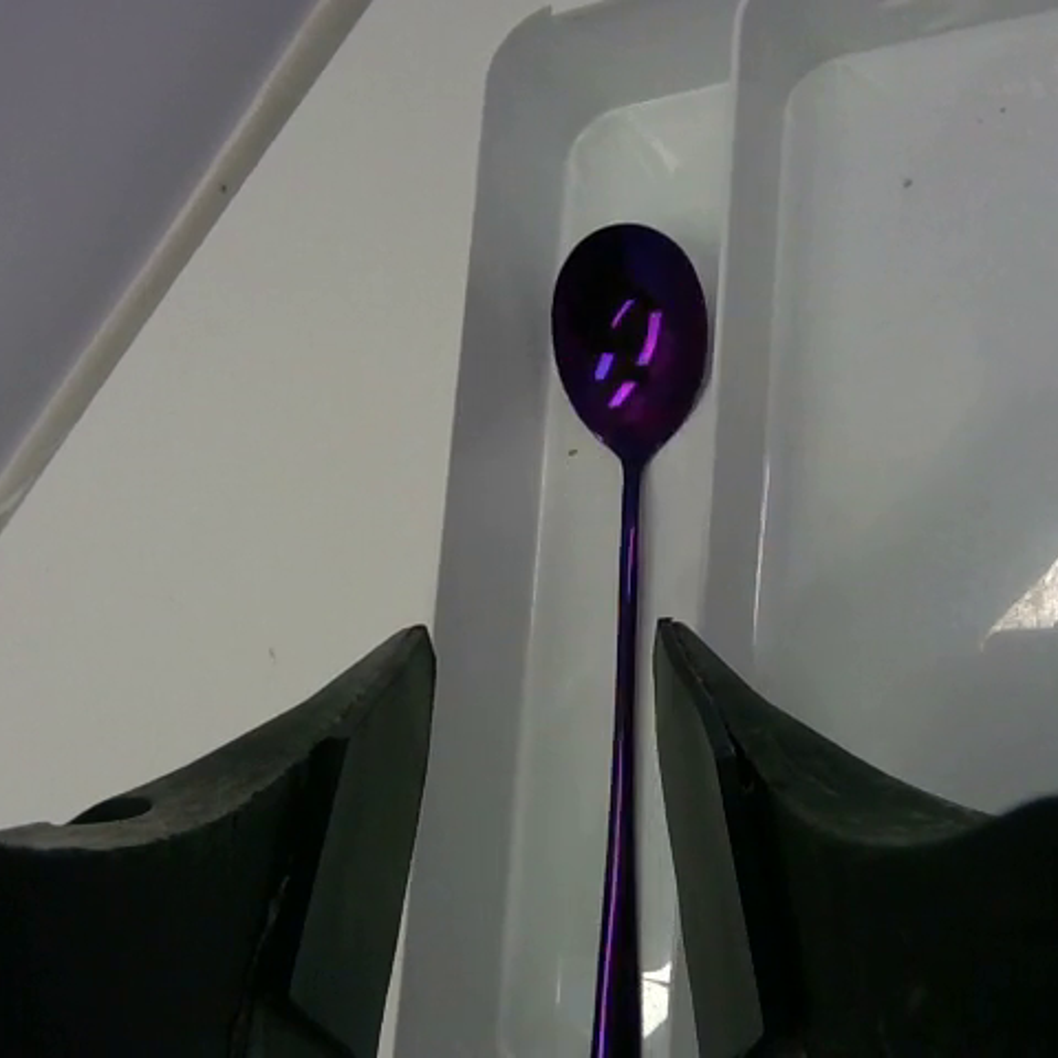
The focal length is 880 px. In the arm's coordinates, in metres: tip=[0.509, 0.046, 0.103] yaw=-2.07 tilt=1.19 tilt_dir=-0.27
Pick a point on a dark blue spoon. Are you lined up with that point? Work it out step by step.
Dark blue spoon: pixel (629, 303)
Spot straight below the gripper: (691, 678)
Gap right in the picture ≈ -0.002 m
Gap up in the picture ≈ 0.087 m
Picture right, in the arm's axes = (cos(yaw), sin(yaw)) = (cos(-2.07), sin(-2.07)) = (-0.479, -0.878)
Picture up, in the arm's axes = (-sin(yaw), cos(yaw)) = (0.878, -0.479)
Move = gap right × picture right + gap up × picture up = -0.002 × (-0.479, -0.878) + 0.087 × (0.878, -0.479) = (0.077, -0.040) m
Target = tip + move = (0.509, 0.046) + (0.077, -0.040) = (0.586, 0.006) m
Length of the move = √(0.077² + (-0.040)²) = 0.087 m
Lined up (within 0.02 m)? 0.087 ≥ 0.02, so no
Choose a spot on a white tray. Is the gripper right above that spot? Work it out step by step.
White tray: pixel (962, 497)
Spot straight below the gripper: (691, 678)
Gap right in the picture ≈ 0.063 m
Gap up in the picture ≈ 0.035 m
Picture right, in the arm's axes = (cos(yaw), sin(yaw)) = (cos(-2.07), sin(-2.07)) = (-0.479, -0.878)
Picture up, in the arm's axes = (-sin(yaw), cos(yaw)) = (0.878, -0.479)
Move = gap right × picture right + gap up × picture up = 0.063 × (-0.479, -0.878) + 0.035 × (0.878, -0.479) = (0.001, -0.072) m
Target = tip + move = (0.509, 0.046) + (0.001, -0.072) = (0.510, -0.026) m
Length of the move = √(0.001² + (-0.072)²) = 0.072 m
Lined up (within 0.02 m)? 0.072 ≥ 0.02, so no
